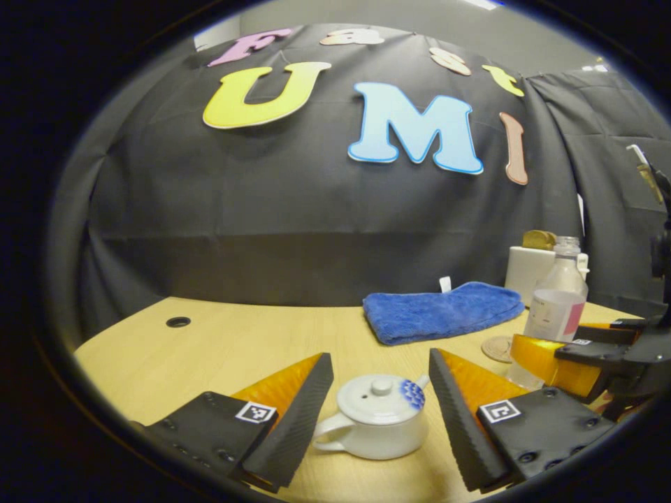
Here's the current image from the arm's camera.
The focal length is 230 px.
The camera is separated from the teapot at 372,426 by 9.5 centimeters.
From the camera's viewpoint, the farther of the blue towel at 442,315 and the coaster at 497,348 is the blue towel.
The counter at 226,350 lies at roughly 29.1 centimeters from the camera.
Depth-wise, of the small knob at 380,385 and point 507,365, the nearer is the small knob at 380,385.
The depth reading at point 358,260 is 50.3 centimeters.
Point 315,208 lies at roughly 48.9 centimeters from the camera.
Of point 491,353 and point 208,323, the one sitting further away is point 208,323.
